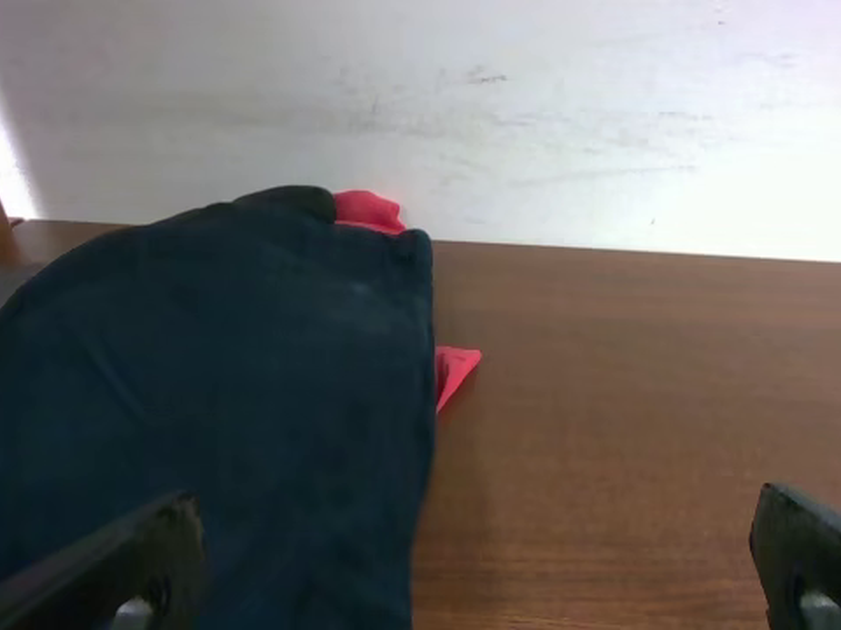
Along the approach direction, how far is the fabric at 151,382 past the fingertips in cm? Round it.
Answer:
19
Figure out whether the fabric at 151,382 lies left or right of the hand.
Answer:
left
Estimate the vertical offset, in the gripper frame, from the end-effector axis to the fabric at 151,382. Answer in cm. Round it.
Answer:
9 down
